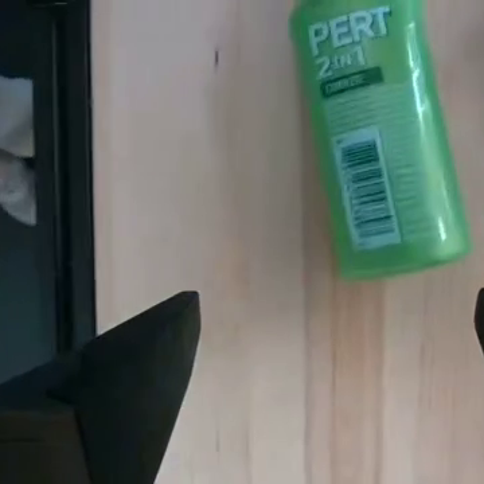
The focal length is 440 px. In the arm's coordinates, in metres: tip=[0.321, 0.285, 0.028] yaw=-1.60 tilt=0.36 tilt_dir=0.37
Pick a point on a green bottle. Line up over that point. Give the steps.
Green bottle: pixel (365, 59)
Spot straight below the gripper: (353, 294)
Error right in the image ≈ 0.003 m
Error up in the image ≈ 0.065 m
Image right, in the arm's axes = (cos(yaw), sin(yaw)) = (cos(-1.60), sin(-1.60)) = (-0.029, -1.000)
Image up, in the arm's axes = (-sin(yaw), cos(yaw)) = (1.000, -0.029)
Move = error right * image right + error up * image up = 0.003 * (-0.029, -1.000) + 0.065 * (1.000, -0.029) = (0.065, -0.005) m
Goal = tip + move = (0.321, 0.285) + (0.065, -0.005) = (0.386, 0.280) m
Distance to move = sqrt(0.065^2 + (-0.005)^2) = 0.065 m
Already lined up (within 0.02 m)? 0.065 >= 0.02, so no
